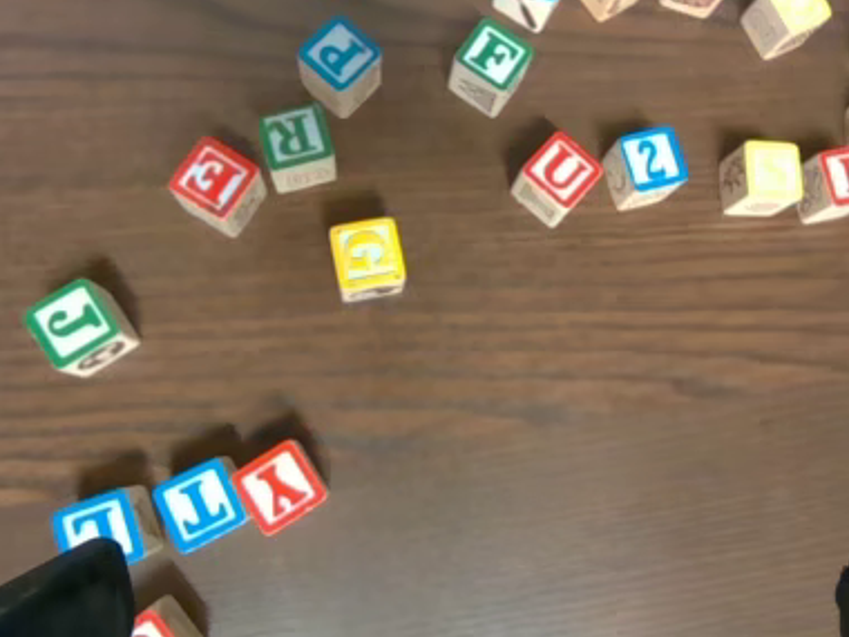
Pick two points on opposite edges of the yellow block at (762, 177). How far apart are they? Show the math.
Physical size ≈ 4.0 cm
Endpoints: (720, 177), (800, 177)
Apparent size = 800 − 720 = 80 px
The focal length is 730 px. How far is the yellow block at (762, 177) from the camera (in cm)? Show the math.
Distance = focal length × physical size / apparent size = 730 × 4.0 / 80 = 36.5 cm
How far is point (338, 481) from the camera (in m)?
0.341
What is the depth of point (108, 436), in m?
0.329
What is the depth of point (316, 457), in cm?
34.2
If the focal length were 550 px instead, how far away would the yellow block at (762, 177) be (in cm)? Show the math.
Distance = focal length × physical size / apparent size = 550 × 4.0 / 80 = 27.5 cm
